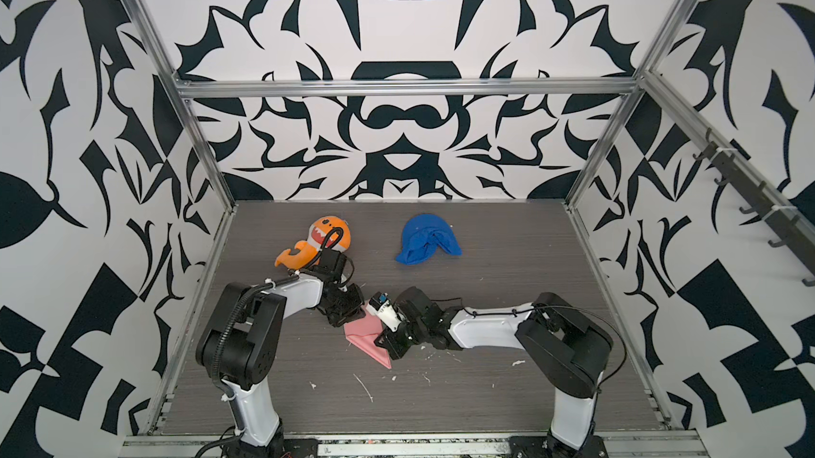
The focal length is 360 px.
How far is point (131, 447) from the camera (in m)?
0.779
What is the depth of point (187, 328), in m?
1.000
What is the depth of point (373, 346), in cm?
90.3
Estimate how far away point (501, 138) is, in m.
1.105
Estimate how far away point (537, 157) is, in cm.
116.7
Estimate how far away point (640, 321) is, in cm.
96.5
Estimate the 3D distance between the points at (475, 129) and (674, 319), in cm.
68.6
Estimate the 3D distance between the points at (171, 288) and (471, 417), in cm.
82.3
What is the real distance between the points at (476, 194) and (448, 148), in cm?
22.8
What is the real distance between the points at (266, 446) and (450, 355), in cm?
46.1
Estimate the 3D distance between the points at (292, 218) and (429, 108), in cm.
59.2
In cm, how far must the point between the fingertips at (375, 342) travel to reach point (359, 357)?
5.4
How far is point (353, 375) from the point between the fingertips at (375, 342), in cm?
9.5
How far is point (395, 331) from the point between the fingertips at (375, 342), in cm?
10.5
